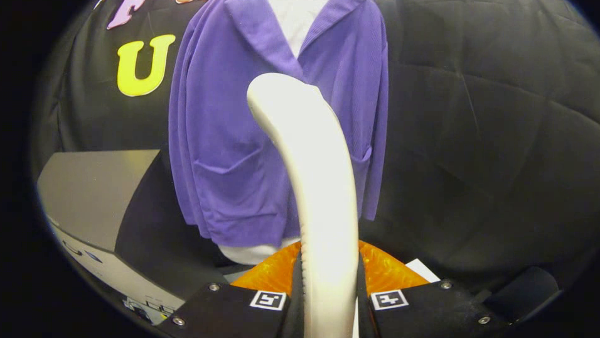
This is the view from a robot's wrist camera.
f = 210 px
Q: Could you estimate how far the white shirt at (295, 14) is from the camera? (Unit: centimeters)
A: 25.3
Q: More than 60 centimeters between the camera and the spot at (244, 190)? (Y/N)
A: N
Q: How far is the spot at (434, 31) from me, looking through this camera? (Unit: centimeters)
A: 48.3
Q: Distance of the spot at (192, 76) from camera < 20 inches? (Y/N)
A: Y
